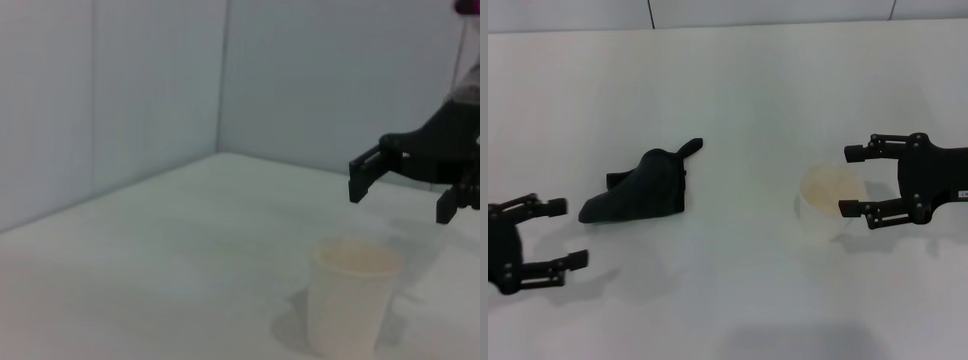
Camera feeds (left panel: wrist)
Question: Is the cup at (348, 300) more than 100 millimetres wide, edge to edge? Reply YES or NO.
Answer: NO

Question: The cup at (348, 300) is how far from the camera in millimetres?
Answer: It's 424 millimetres away.

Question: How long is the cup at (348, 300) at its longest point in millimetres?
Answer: Estimated 101 millimetres.

